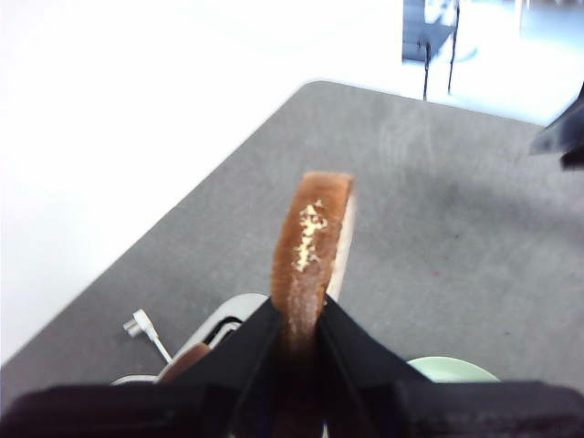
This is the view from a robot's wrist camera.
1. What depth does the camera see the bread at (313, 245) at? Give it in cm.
The bread at (313, 245) lies at roughly 10.8 cm from the camera.
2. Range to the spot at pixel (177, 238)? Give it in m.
The z-distance from the camera to the spot at pixel (177, 238) is 0.819 m.
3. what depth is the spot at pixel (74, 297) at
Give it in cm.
The depth of the spot at pixel (74, 297) is 75.2 cm.
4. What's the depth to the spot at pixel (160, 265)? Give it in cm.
From where the picture was taken, the spot at pixel (160, 265) is about 77.8 cm away.
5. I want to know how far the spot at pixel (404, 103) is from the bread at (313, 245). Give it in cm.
Straight-line distance, the spot at pixel (404, 103) to the bread at (313, 245): 98.7 cm.
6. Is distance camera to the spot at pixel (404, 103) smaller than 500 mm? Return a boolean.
false
